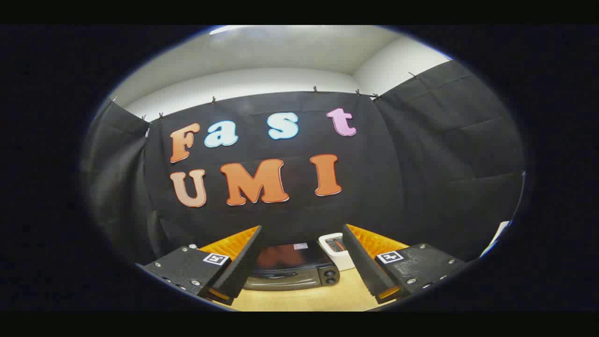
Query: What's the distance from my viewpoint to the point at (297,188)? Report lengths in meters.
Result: 0.942m
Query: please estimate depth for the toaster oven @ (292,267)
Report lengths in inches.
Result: 15.4in
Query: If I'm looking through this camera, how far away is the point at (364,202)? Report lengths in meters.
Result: 1.001m
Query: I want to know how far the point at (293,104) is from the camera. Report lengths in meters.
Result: 1.037m
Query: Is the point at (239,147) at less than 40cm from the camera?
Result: no
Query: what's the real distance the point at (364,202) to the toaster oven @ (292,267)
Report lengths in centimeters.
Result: 77.4cm
